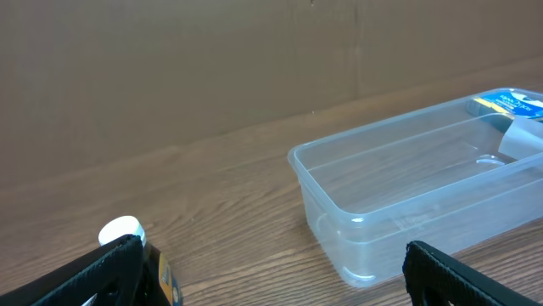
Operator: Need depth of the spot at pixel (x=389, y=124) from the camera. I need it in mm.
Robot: Somewhere near 326 mm.
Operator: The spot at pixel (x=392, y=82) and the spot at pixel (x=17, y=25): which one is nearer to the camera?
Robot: The spot at pixel (x=17, y=25) is closer.
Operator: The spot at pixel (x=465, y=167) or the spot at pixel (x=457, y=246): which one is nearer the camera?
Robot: The spot at pixel (x=457, y=246) is in front.
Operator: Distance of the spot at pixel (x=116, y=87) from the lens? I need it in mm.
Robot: Estimated at 521 mm.
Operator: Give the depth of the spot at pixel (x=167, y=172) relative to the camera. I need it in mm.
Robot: It's 505 mm away.
